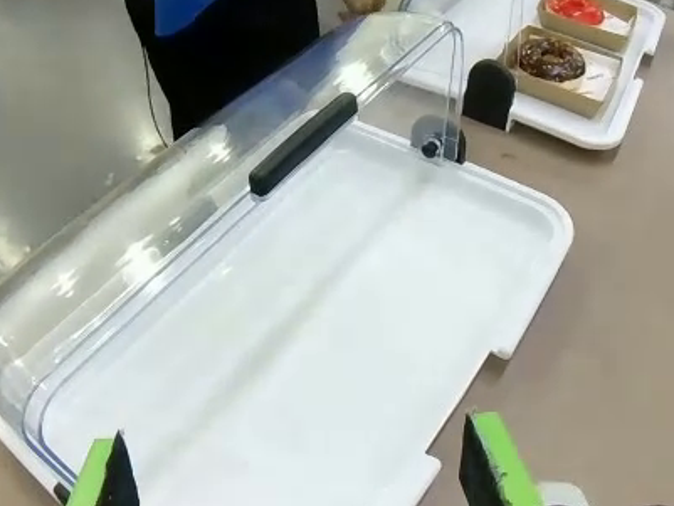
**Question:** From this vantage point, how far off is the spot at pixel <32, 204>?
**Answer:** about 1916 millimeters

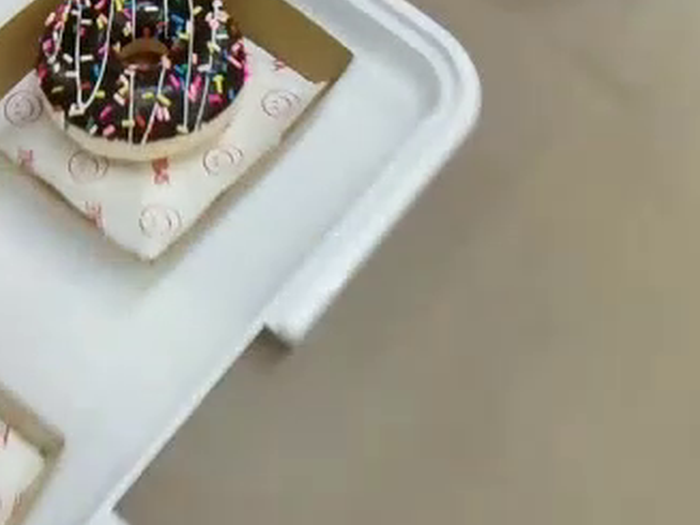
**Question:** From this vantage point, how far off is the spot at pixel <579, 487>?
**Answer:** about 351 millimeters

